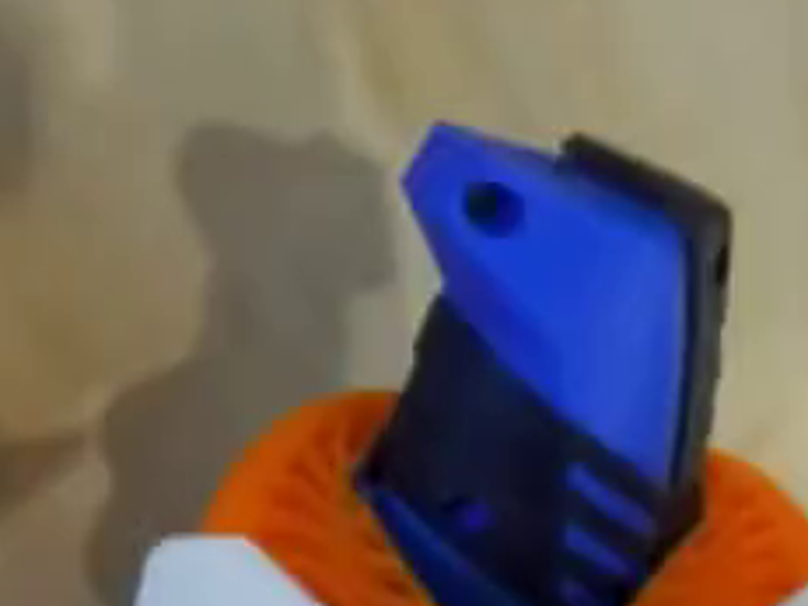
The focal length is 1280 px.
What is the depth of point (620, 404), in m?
0.165
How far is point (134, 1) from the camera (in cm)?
20.2
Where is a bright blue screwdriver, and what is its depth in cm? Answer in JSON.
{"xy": [550, 383], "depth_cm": 16.5}
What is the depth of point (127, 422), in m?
0.212
